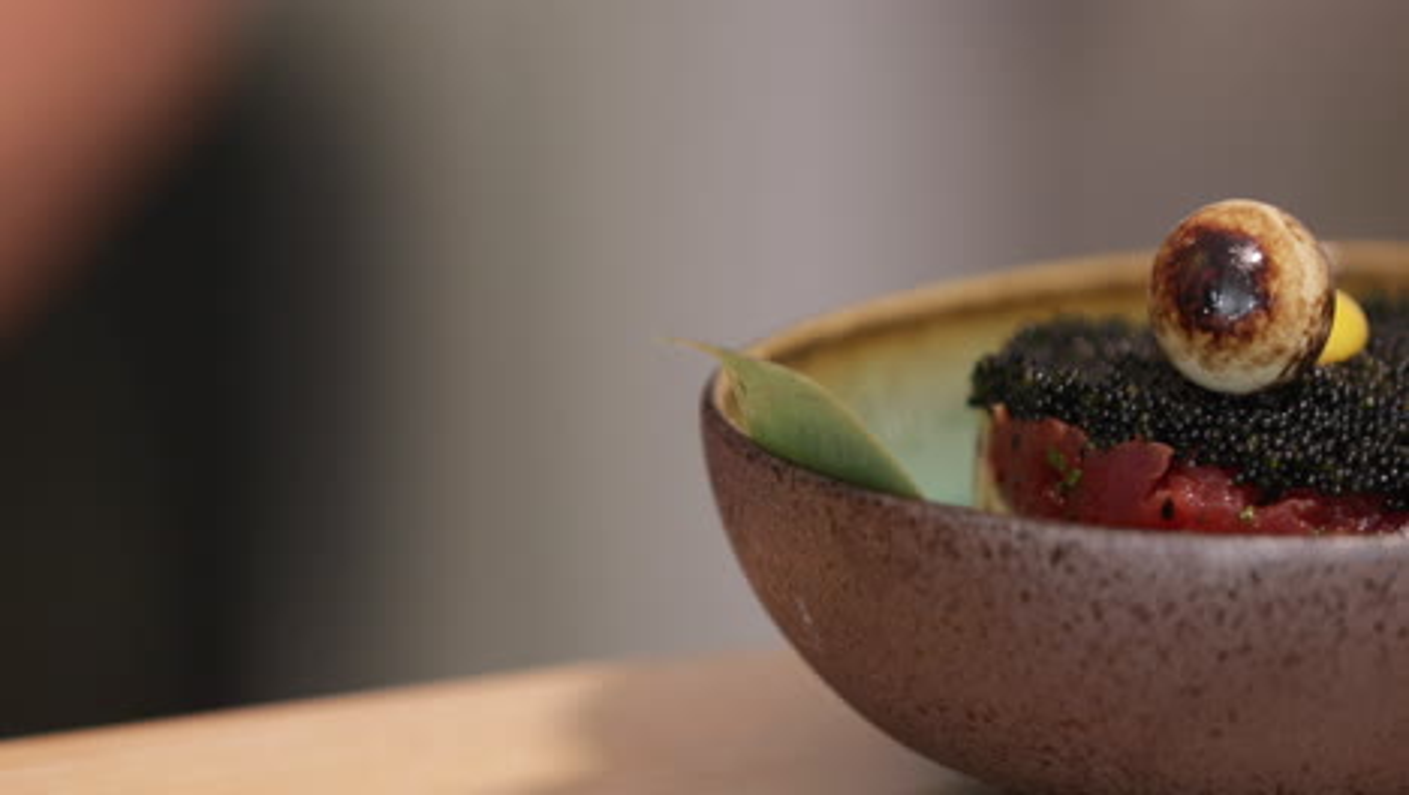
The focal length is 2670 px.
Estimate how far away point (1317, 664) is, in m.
0.358
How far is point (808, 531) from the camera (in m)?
0.386
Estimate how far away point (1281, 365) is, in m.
0.408
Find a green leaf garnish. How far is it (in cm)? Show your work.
Position in the image: (808, 423)
Endpoints: (681, 341), (919, 495)
Apparent span = √((919 − 681)² + (495 − 341)²) = 283 px
Actual span ≈ 4.2 cm
Distance from the camera = focal length × actual span ÷ apparent span = 2670 × 4.2 ÷ 283 = 39.6 cm
